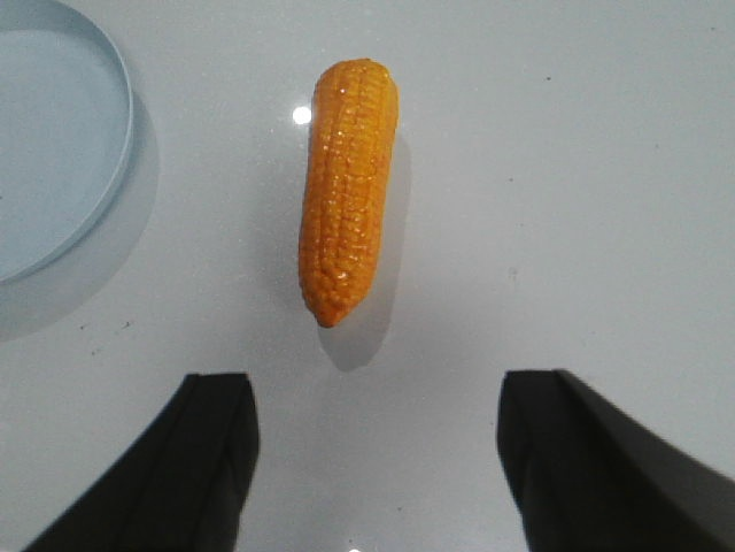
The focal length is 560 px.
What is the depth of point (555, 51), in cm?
32.7
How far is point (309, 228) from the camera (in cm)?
26.5
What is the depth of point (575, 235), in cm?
29.3
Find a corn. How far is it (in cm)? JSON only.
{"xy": [356, 92], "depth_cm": 27.5}
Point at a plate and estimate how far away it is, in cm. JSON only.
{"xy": [64, 81], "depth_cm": 33.9}
